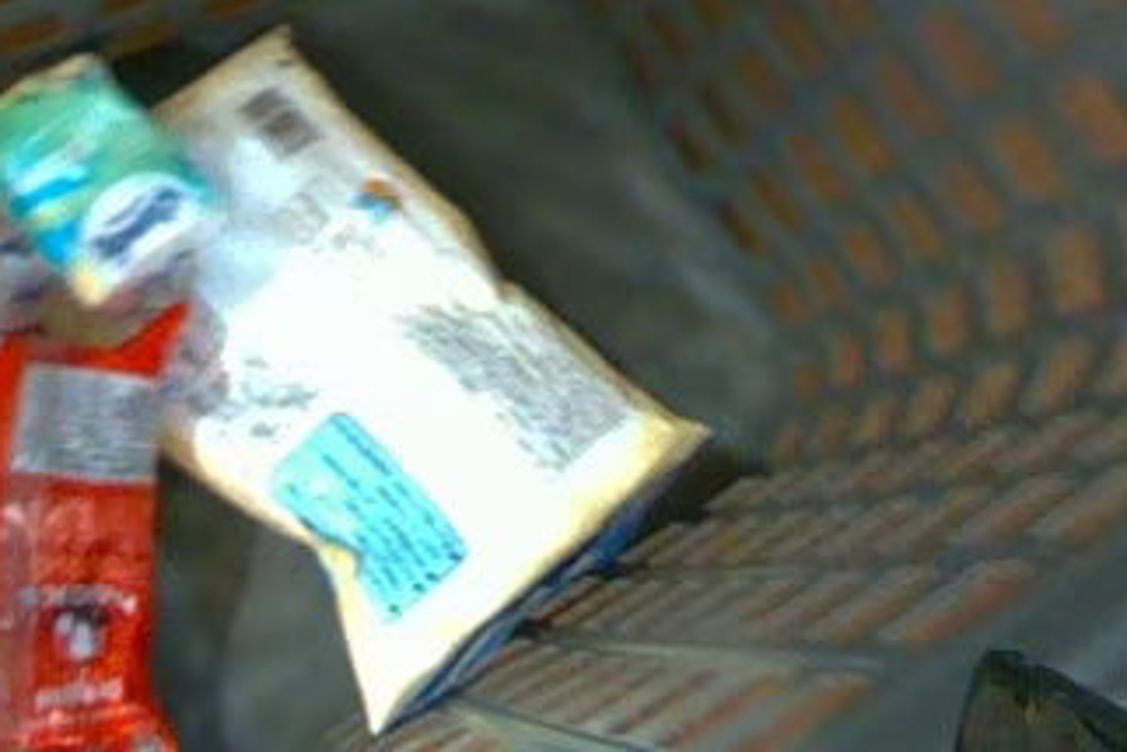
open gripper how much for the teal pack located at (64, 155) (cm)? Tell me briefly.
The span of the teal pack located at (64, 155) from edge to edge is 5 cm.

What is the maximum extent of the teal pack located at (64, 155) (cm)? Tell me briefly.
A ruler laid along the teal pack located at (64, 155) would read about 8 cm.

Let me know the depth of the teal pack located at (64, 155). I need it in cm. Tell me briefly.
The teal pack located at (64, 155) lies at roughly 33 cm from the camera.

